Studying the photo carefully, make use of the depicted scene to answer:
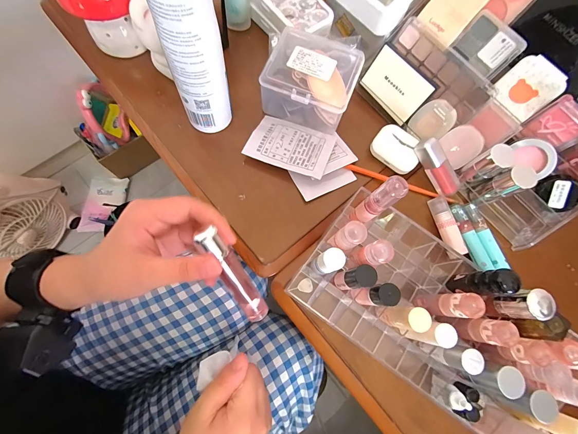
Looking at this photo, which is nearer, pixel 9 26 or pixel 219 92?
pixel 219 92

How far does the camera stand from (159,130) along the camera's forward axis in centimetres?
35.3

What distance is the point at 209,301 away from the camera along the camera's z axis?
33.6 centimetres

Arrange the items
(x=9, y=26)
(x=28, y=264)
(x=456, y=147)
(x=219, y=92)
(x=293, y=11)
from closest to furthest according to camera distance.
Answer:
(x=28, y=264) → (x=219, y=92) → (x=456, y=147) → (x=293, y=11) → (x=9, y=26)

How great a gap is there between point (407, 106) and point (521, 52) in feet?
0.386

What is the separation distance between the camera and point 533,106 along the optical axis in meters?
0.306

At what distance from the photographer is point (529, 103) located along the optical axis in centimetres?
30.7

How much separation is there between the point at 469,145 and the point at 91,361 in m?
0.506

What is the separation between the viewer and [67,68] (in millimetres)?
592

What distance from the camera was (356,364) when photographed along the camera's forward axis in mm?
298

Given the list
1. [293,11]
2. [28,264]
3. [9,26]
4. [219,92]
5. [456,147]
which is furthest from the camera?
[9,26]

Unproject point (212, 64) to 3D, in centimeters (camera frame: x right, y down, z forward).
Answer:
(-6.9, -13.7, 26.2)

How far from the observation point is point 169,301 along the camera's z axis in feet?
1.102

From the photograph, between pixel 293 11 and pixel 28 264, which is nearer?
pixel 28 264

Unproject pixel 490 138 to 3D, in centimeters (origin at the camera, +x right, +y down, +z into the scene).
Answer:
(22.5, -8.7, 32.3)

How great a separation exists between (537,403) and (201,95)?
38.9 cm

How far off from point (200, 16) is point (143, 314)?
30.6cm

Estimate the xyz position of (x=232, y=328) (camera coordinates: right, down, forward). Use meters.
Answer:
(-0.068, 0.134, 0.350)

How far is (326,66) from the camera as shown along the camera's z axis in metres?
0.322

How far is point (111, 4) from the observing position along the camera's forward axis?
1.010 ft

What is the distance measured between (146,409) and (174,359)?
0.076 m

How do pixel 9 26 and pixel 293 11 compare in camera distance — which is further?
pixel 9 26

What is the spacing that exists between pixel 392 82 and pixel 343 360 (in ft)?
1.046
